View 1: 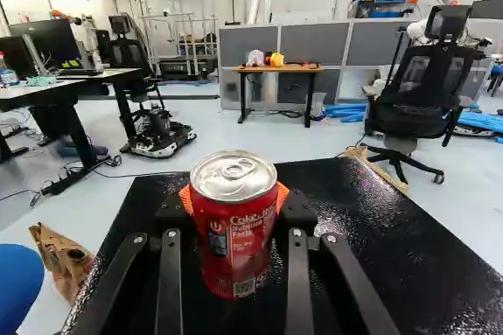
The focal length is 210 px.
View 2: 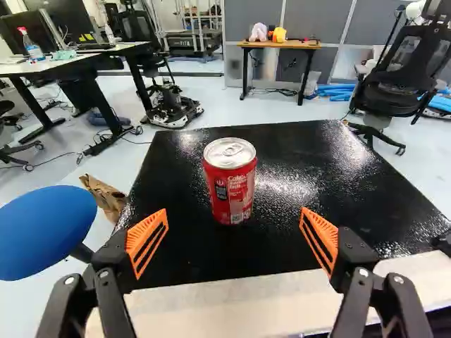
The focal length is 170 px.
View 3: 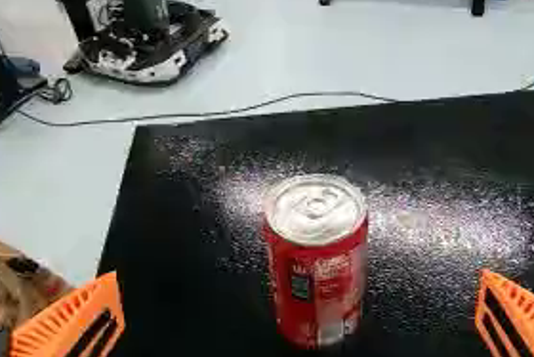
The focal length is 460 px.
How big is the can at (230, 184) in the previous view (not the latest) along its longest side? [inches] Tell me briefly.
It comes to about 4.4 in.
